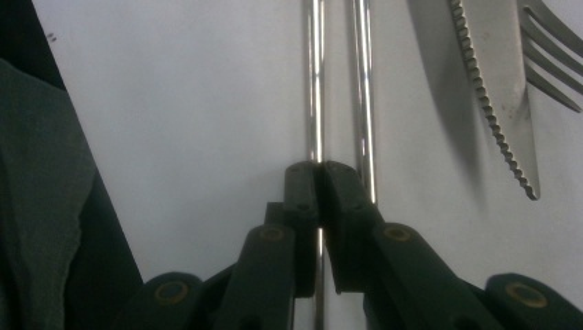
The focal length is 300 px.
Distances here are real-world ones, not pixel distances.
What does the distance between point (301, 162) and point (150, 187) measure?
0.056 meters

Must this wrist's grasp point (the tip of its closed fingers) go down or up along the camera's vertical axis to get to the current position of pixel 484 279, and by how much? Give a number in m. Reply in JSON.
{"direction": "down", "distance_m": 0.036}

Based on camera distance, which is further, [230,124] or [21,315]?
[21,315]

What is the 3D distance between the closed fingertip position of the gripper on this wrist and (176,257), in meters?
0.058

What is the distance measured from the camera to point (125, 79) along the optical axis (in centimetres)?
10.4

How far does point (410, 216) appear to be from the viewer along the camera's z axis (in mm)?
111

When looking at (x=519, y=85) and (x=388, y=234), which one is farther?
(x=519, y=85)

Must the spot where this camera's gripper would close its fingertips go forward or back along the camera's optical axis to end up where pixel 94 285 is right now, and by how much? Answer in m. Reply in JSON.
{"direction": "forward", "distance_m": 0.055}

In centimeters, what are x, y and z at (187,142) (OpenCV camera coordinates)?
(-3.7, -0.8, 10.7)

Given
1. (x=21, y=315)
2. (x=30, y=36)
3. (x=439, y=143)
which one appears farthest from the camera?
(x=21, y=315)

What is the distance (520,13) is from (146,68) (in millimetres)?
130

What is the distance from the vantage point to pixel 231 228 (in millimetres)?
111

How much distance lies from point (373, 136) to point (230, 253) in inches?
2.69

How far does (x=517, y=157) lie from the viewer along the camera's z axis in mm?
89

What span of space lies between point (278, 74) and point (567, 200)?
0.117 metres

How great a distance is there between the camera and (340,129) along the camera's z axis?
0.350 feet

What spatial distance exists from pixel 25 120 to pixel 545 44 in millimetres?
231

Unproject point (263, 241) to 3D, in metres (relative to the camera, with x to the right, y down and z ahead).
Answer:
(-0.006, 0.017, 0.066)

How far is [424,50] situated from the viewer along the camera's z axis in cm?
10.4

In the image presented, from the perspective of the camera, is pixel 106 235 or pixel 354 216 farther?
pixel 106 235

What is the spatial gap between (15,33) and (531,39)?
22.7 cm

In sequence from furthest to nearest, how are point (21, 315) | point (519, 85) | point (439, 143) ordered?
point (21, 315) > point (439, 143) > point (519, 85)

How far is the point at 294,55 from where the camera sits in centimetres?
10.4

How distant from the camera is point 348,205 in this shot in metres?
0.074

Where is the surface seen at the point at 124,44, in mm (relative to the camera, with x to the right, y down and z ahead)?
(-58, -42, 103)

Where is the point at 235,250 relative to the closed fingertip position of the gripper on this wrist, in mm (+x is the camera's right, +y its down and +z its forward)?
(-30, 24, 0)

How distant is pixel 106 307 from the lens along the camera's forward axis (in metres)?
0.169
